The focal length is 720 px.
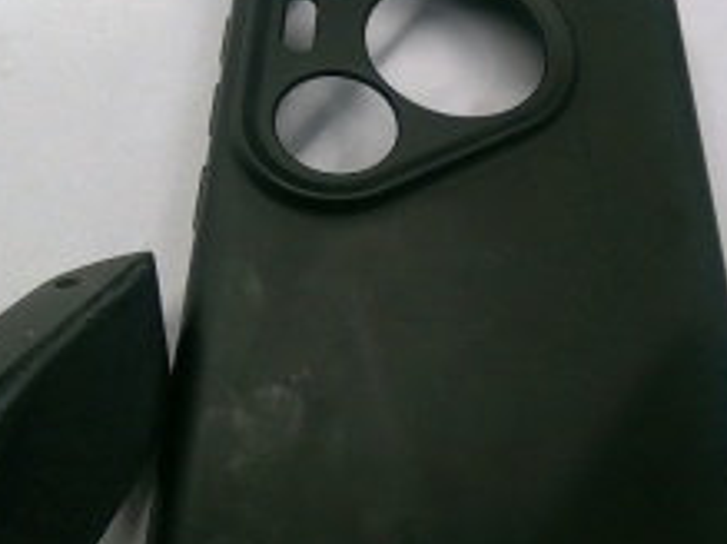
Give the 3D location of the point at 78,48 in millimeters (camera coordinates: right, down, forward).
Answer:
(-46, -37, 124)

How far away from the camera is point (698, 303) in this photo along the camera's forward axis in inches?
3.92

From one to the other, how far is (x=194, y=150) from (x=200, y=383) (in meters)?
0.043

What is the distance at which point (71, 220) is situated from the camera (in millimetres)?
111

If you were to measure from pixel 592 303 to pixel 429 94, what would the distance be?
4.9 cm

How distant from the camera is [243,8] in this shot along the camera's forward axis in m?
0.115

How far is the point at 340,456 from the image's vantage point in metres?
0.088

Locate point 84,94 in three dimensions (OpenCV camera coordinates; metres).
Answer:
(-0.044, -0.028, 0.120)

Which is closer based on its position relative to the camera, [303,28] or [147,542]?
[147,542]

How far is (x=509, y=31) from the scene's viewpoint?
4.97 inches

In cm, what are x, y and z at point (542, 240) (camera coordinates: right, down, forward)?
(2.6, -0.5, 10.1)

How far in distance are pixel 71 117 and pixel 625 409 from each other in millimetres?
94

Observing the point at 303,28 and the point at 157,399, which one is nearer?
the point at 157,399

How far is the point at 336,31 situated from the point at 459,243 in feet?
0.135

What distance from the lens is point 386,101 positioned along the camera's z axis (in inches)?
4.81

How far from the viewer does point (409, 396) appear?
0.091 metres

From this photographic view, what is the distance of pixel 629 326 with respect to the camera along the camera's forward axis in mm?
97

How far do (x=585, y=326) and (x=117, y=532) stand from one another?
0.063 m

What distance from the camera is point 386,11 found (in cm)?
13.0

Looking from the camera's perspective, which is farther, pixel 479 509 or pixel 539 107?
pixel 539 107

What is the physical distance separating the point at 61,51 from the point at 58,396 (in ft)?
0.251
